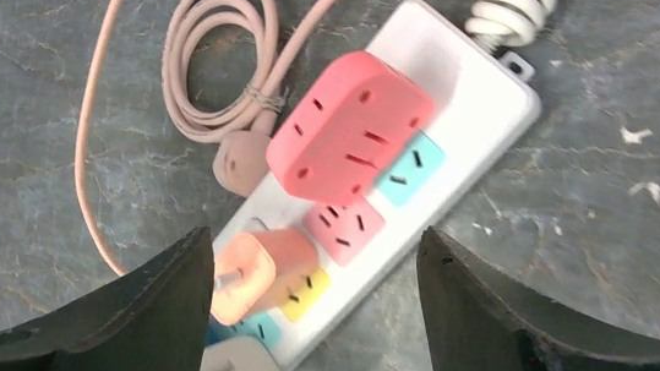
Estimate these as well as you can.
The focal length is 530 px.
1. I'm about to grab the coral-pink plug block at pixel (364, 109). How wide is it? Answer in millimetres.
The coral-pink plug block at pixel (364, 109) measures 65 mm across.
2. What's the distance from my viewpoint to the coral-pink plug block at pixel (364, 109)? Answer in millimetres.
The coral-pink plug block at pixel (364, 109) has a depth from the camera of 206 mm.
3. How far is the coral-pink plug block at pixel (364, 109) to the white power strip at pixel (486, 103)? Answer in millimetres.
The Euclidean distance from the coral-pink plug block at pixel (364, 109) to the white power strip at pixel (486, 103) measures 59 mm.
4. Give me the range from the camera to the white power strip at pixel (486, 103). Answer in millimetres.
From where the picture was taken, the white power strip at pixel (486, 103) is about 228 mm away.
